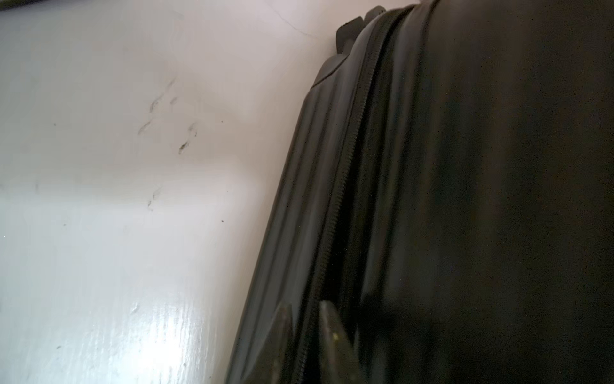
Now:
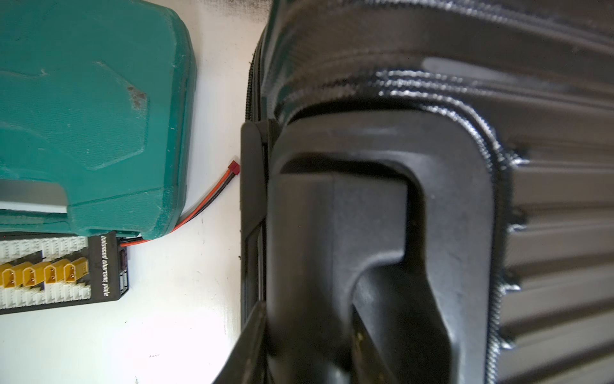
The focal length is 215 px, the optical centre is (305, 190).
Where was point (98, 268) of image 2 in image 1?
out of view
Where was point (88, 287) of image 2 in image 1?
out of view
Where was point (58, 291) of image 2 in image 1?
out of view
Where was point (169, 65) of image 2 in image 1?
out of view
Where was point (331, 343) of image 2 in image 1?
moved
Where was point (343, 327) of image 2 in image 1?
moved
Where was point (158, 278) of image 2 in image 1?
out of view
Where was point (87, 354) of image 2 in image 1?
out of view
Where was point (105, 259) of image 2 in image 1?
out of view
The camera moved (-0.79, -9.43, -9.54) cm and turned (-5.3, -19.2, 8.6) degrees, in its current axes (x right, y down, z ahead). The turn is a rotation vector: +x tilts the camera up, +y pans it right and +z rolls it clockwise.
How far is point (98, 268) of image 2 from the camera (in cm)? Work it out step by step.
Match in image 1: out of view, so can't triangulate
Depth by eye ≈ 20.7 cm
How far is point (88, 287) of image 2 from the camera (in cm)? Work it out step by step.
Match in image 1: out of view, so can't triangulate
Depth by eye ≈ 20.6 cm
